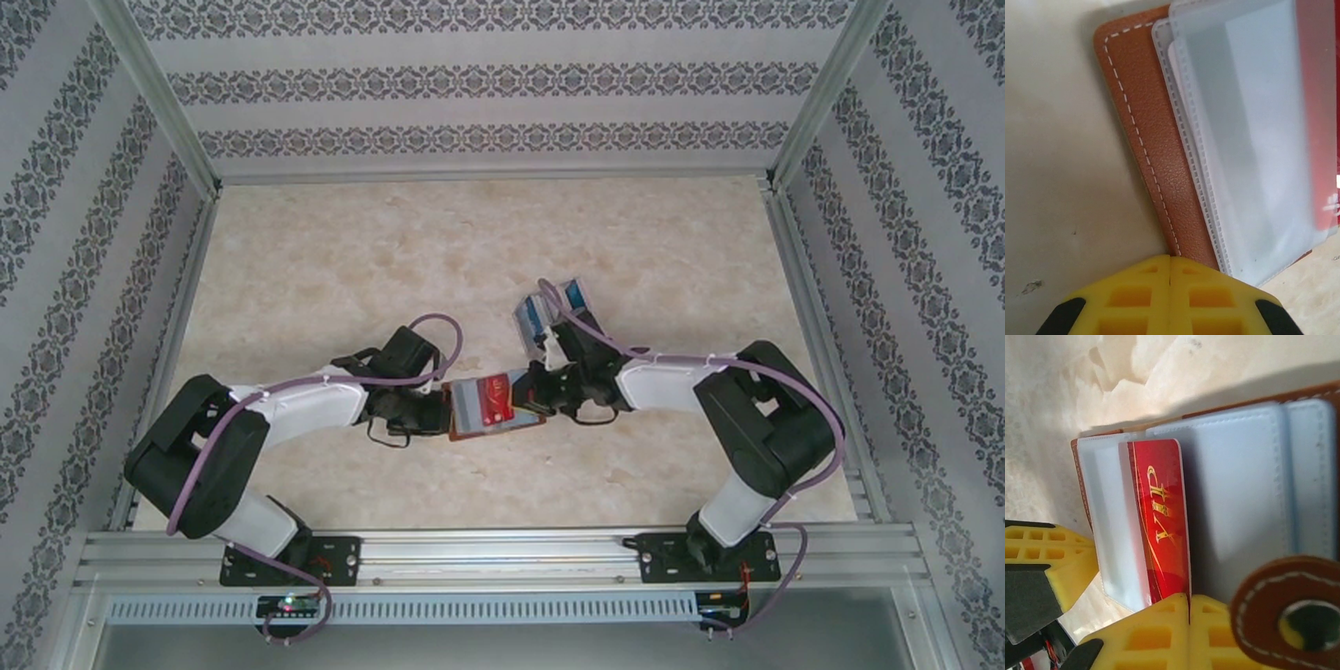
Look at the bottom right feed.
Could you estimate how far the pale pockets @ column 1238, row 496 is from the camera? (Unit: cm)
7.6 centimeters
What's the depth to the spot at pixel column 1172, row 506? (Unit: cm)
9.3 centimeters
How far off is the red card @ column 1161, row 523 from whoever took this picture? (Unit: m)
0.100 meters
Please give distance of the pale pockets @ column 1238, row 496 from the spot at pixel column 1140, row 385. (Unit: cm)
6.7 centimeters
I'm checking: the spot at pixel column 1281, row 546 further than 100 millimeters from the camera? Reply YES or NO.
NO
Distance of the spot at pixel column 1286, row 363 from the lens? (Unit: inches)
2.6 inches
